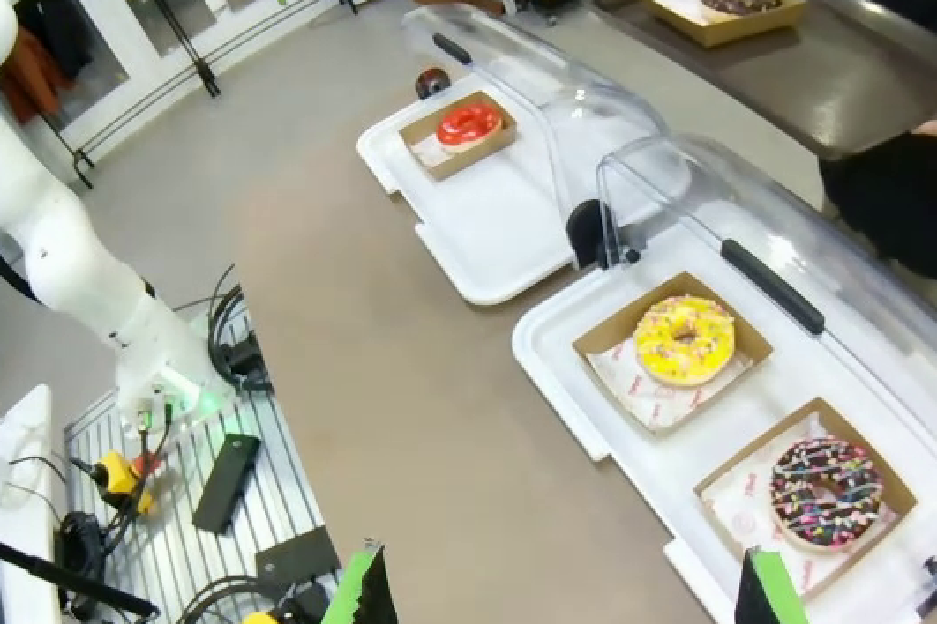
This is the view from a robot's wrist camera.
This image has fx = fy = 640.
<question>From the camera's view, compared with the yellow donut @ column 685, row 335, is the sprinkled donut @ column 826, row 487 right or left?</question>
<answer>Right.</answer>
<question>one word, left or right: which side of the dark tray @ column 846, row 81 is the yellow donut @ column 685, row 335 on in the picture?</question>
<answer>Left.</answer>
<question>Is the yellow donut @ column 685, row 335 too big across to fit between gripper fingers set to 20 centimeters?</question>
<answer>No.</answer>
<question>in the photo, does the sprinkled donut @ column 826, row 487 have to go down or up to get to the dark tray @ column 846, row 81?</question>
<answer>Up.</answer>
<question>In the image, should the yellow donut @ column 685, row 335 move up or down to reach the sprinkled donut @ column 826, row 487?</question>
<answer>Down.</answer>
